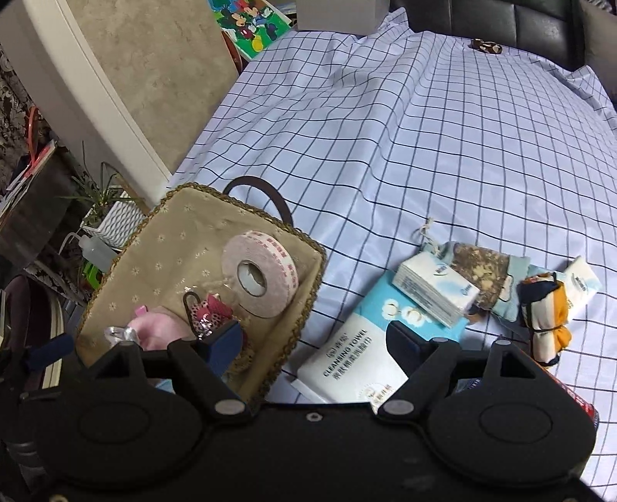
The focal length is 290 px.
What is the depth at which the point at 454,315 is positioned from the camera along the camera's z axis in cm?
22.4

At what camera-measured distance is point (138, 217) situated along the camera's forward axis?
594 mm

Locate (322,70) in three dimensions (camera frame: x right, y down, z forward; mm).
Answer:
(18, -412, 544)

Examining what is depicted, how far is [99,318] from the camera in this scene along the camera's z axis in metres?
0.222

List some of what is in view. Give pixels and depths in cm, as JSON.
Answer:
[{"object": "towel pack", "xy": [366, 347], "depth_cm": 24.2}]

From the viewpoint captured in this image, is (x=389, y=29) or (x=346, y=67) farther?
(x=389, y=29)

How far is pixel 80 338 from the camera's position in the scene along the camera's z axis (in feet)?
0.656

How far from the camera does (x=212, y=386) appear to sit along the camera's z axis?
2.75 inches

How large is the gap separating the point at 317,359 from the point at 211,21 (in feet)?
2.393

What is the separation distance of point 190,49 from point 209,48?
5.8cm

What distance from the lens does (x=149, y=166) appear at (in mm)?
483

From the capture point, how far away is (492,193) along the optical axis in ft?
1.058

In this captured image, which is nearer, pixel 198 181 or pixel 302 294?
pixel 302 294

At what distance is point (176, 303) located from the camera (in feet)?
1.020

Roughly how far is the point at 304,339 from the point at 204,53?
2.103 ft

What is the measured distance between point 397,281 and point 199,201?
216 millimetres

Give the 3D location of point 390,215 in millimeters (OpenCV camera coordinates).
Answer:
(94, -50, 345)

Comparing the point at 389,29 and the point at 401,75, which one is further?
the point at 389,29
